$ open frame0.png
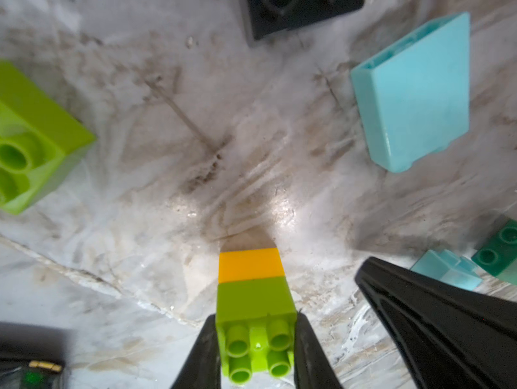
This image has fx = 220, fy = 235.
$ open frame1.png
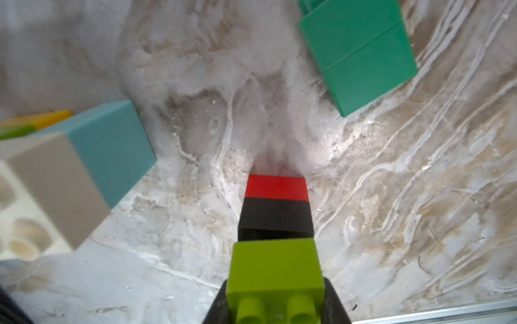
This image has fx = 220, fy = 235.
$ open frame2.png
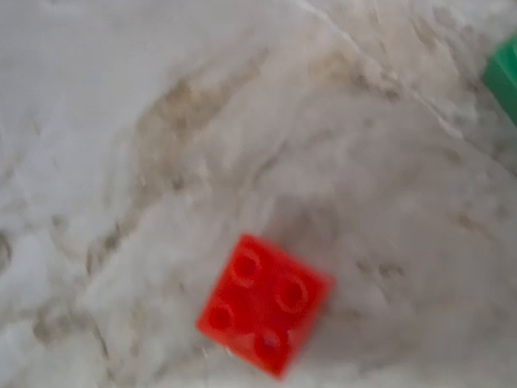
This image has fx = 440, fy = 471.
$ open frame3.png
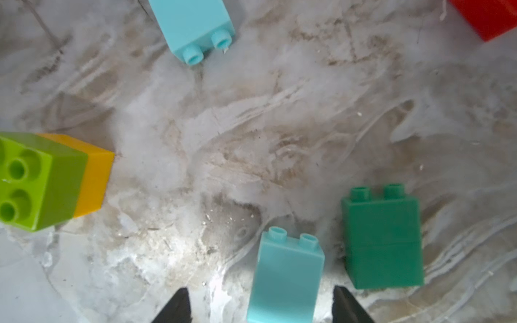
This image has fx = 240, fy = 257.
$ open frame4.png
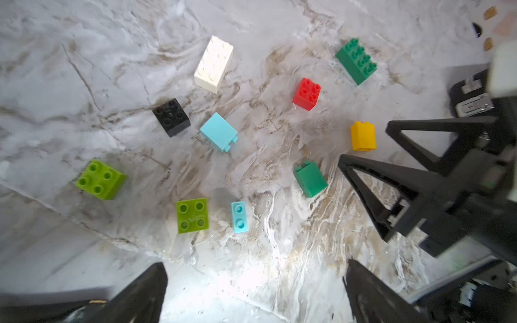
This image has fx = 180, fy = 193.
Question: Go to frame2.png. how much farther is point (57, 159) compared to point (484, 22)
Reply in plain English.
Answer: About 4.5 cm further away.

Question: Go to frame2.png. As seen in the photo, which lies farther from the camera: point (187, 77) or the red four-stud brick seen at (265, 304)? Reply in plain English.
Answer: Point (187, 77) is deeper.

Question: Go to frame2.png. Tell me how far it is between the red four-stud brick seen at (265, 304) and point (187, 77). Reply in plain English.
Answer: ~8.8 cm

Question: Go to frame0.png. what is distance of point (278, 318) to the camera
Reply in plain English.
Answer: About 8.2 cm from the camera.

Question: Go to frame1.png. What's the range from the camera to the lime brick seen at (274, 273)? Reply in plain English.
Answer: About 7.3 cm from the camera.

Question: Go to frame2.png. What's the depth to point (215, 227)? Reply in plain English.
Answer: Roughly 16.8 cm from the viewpoint.

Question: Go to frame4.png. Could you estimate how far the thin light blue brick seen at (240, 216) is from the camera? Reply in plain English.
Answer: The thin light blue brick seen at (240, 216) sits about 20.4 cm away.

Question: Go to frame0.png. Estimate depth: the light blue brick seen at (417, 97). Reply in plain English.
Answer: I'd estimate 7.7 cm.

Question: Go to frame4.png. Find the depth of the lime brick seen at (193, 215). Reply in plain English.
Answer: Somewhere near 19.3 cm.

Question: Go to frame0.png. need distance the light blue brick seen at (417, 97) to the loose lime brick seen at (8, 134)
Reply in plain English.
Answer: Somewhere around 12.9 cm.

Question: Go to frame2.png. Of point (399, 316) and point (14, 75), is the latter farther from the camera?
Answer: yes

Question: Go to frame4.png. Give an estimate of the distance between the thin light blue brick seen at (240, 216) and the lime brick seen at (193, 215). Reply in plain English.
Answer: 5.0 cm

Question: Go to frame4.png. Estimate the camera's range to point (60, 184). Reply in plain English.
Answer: It's about 20.4 cm away.

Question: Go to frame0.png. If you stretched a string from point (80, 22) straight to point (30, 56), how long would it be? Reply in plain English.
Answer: I'd say 2.0 cm.

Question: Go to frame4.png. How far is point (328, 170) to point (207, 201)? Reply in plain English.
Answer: About 18.4 cm, straight-line.

